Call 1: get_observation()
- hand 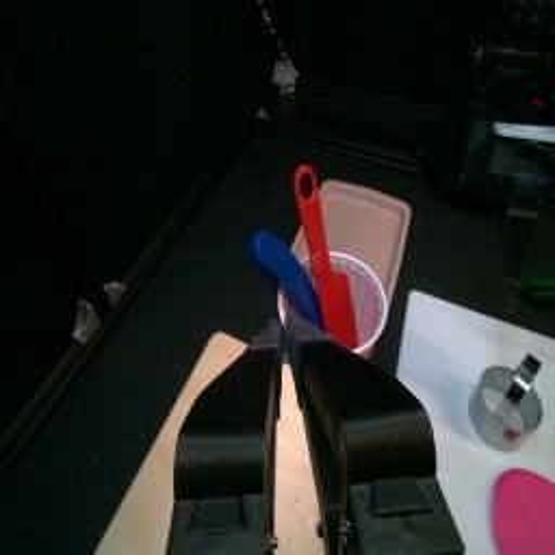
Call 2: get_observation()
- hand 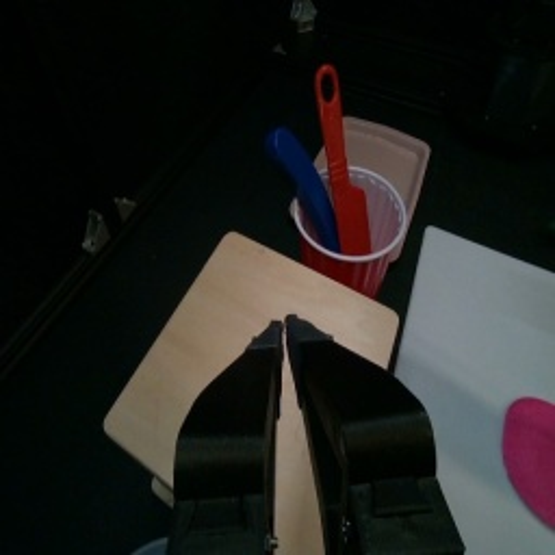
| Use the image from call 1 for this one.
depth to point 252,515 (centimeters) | 6.8 |
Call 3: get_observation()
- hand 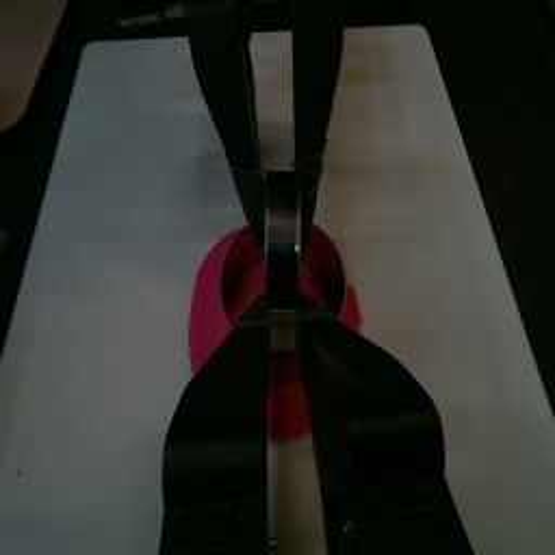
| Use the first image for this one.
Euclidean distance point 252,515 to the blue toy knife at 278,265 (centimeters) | 22.6 |
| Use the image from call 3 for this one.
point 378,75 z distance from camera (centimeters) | 21.4 |
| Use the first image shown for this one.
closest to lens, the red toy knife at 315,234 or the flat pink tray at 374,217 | red toy knife |
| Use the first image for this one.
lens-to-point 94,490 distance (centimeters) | 33.0 |
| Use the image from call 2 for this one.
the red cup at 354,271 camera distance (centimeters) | 27.3 |
